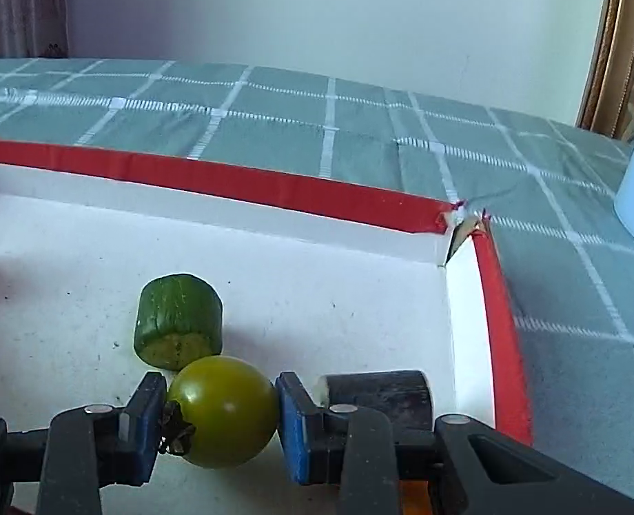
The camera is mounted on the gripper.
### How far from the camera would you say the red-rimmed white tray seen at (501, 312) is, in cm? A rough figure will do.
20 centimetres.

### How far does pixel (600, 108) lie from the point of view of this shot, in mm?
790 millimetres.

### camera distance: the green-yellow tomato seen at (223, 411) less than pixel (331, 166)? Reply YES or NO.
YES.

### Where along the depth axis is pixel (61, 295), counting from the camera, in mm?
209 millimetres.

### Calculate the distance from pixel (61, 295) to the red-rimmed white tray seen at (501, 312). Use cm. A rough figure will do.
19 centimetres.

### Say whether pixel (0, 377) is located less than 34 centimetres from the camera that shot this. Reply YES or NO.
YES.

